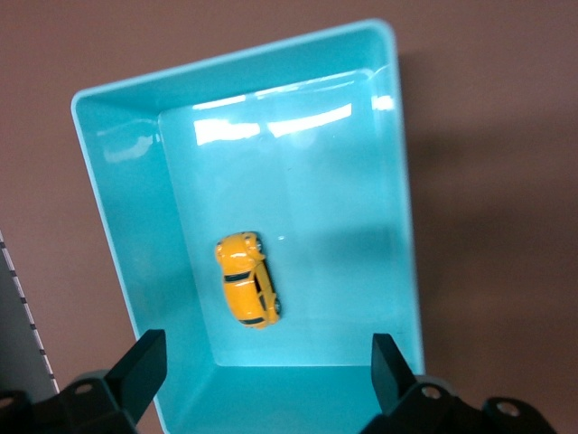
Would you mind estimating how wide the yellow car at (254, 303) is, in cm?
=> Approx. 4.7 centimetres.
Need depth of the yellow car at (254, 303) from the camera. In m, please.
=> Approx. 0.352 metres.
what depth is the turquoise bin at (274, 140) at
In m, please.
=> Approx. 0.341 metres.
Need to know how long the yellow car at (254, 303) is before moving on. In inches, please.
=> Approx. 4.0 inches.
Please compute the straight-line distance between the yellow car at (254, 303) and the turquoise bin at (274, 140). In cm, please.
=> Approx. 16.2 centimetres.
